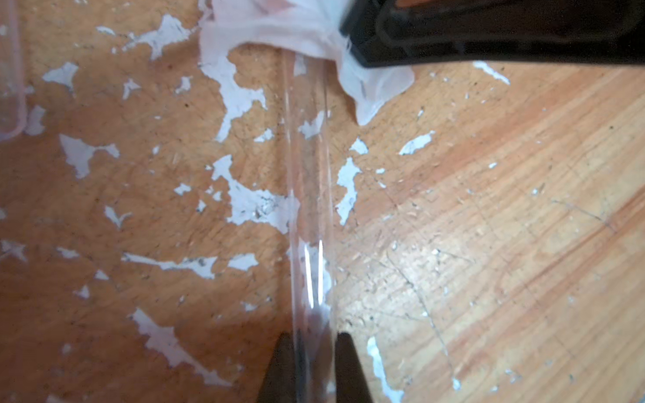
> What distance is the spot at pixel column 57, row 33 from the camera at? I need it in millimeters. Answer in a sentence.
In this image, the depth of the spot at pixel column 57, row 33 is roughly 89 millimetres.
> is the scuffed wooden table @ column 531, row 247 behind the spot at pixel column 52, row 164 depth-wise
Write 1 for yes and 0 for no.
1
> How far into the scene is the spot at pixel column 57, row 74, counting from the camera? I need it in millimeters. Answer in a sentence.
The z-distance from the camera to the spot at pixel column 57, row 74 is 88 millimetres.
